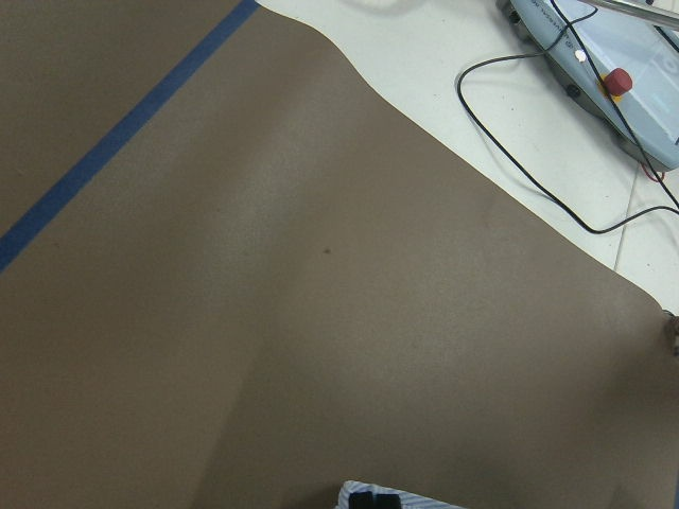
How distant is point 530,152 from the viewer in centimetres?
52.2

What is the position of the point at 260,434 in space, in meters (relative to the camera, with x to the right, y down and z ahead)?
(-0.037, 0.081, 0.227)

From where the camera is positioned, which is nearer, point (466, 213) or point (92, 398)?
point (92, 398)

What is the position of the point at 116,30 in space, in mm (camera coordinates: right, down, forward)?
(-120, -122, 265)

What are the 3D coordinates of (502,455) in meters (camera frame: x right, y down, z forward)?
(0.090, 0.109, 0.272)

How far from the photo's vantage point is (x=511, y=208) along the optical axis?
1.104 feet

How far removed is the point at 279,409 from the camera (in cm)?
23.4

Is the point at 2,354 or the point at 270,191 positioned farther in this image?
the point at 270,191

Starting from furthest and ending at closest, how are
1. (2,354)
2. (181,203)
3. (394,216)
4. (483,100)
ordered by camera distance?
(483,100) → (394,216) → (181,203) → (2,354)

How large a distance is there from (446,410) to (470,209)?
13.0 cm

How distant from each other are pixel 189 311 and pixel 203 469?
2.76 inches

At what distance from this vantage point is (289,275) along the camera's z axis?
258mm

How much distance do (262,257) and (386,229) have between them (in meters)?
0.078

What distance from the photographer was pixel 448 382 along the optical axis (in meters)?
0.274

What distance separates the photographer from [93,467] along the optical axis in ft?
0.651

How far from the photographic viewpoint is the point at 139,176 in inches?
9.60

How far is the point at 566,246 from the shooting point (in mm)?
344

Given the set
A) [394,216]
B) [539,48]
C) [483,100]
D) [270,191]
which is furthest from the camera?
[539,48]

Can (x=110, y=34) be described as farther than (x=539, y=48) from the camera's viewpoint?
No

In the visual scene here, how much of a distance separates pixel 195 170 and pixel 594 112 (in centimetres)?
50.8

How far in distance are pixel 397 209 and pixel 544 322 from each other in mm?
120

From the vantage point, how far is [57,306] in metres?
0.212

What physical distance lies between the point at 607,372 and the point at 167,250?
282 mm
